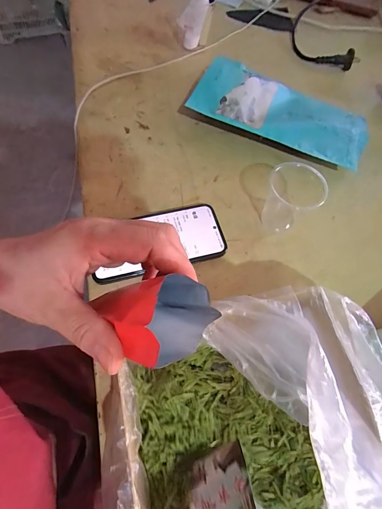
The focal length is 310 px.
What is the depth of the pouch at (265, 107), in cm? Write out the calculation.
Opposite edges: (198, 80), (366, 144)
Physical size ≈ 27.7 cm
Size in the image = √((366 − 198)² + (144 − 80)²) = 180 px
Distance = focal length × physical size / size in the image = 310 × 27.7 / 180 = 47.7 cm
